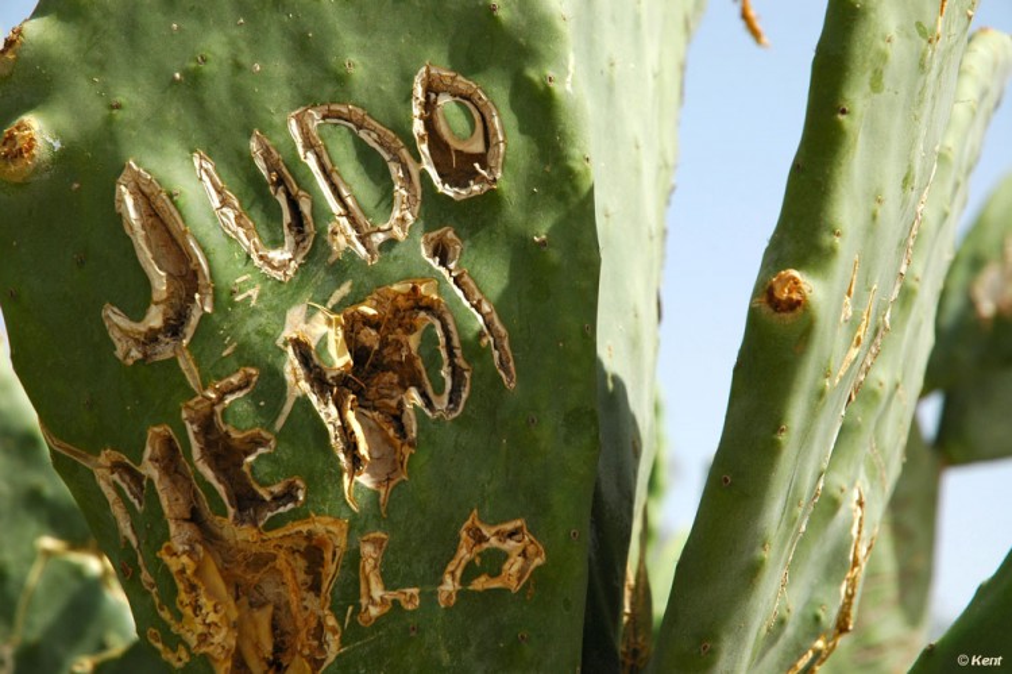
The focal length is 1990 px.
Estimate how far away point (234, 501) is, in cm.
70.3
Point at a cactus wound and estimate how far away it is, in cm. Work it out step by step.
Pixel: (162, 273)
Edge pixels: (143, 170), (194, 389)
Size in pixels = √((194 − 143)² + (389 − 170)²) = 225 px
True size ≈ 8.0 cm
Depth = focal length × true size ÷ size in pixels = 1990 × 8.0 ÷ 225 = 70.8 cm
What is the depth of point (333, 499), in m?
0.701
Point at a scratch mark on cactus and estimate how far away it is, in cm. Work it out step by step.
Pixel: (896, 288)
Edge pixels: (848, 404), (937, 156)
Size in pixels = √((937 − 848)² + (404 − 156)²) = 263 px
True size ≈ 10.1 cm
Depth = focal length × true size ÷ size in pixels = 1990 × 10.1 ÷ 263 = 76.4 cm
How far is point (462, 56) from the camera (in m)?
0.726
